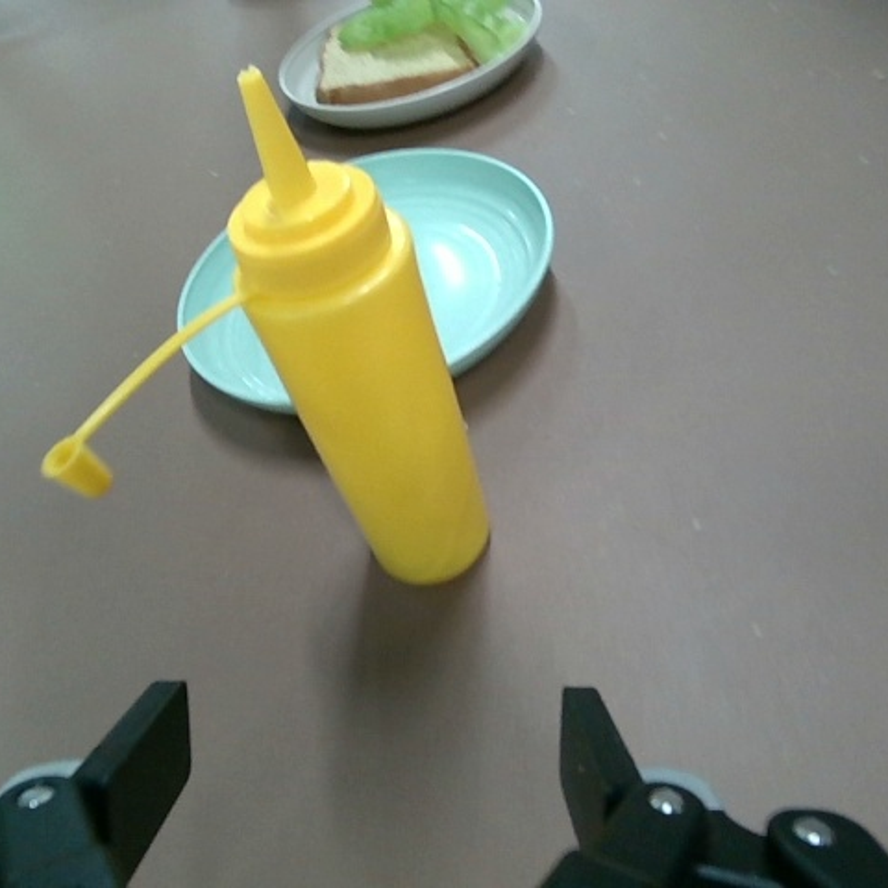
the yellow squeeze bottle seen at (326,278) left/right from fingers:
12 mm left.
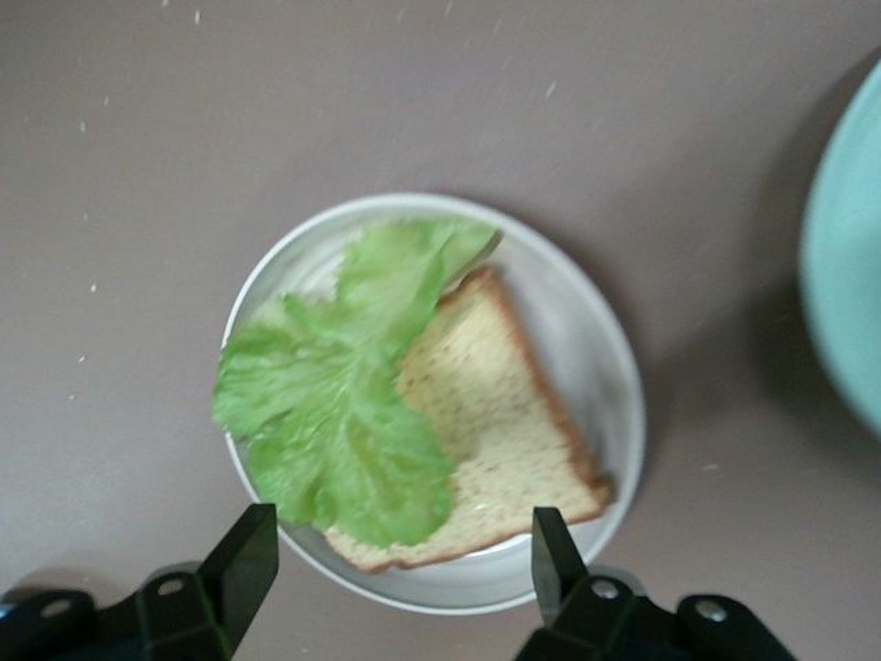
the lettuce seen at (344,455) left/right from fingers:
33 mm left.
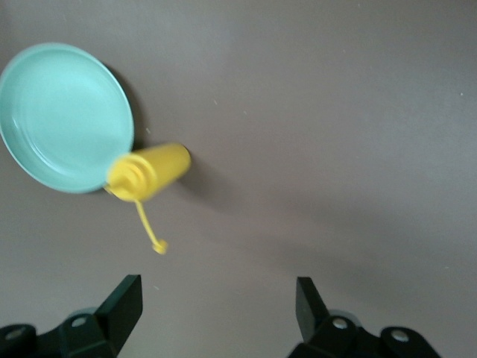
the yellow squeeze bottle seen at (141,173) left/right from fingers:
80 mm left.
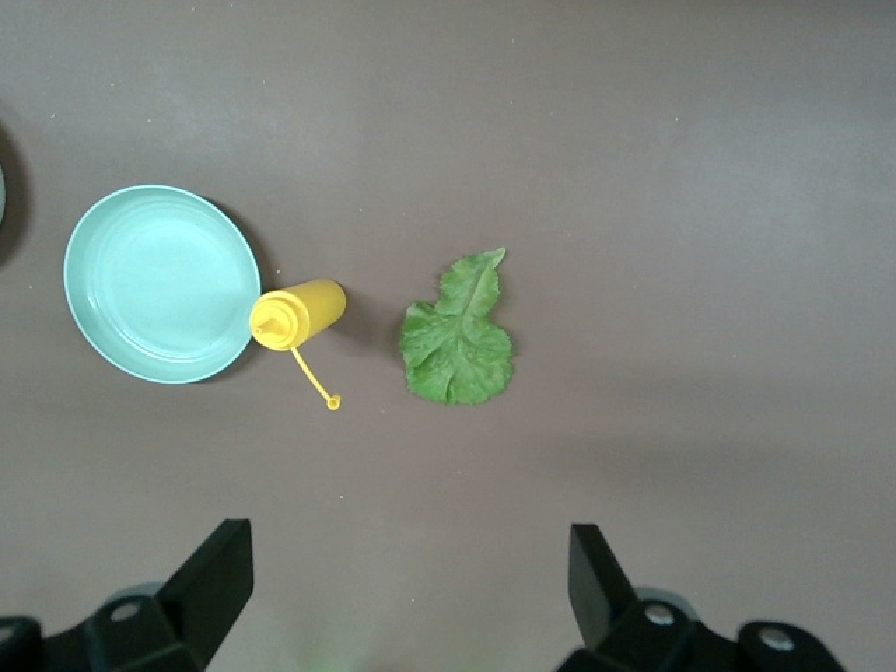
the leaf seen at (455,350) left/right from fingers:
19 mm right.
